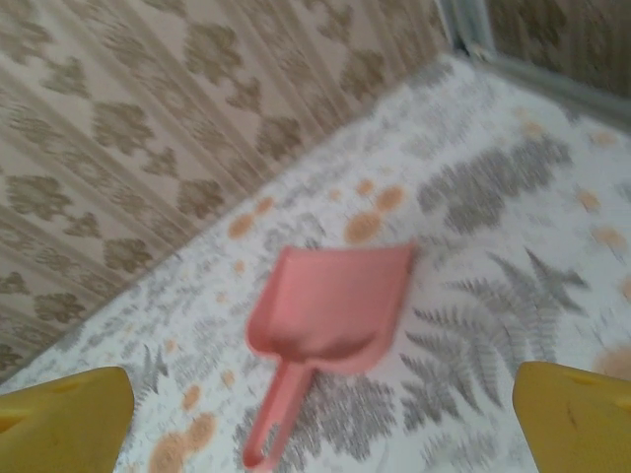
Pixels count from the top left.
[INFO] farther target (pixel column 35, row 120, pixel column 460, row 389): Pixel column 35, row 120
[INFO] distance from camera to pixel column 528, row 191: 31.4 cm
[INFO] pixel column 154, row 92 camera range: 44.8 cm
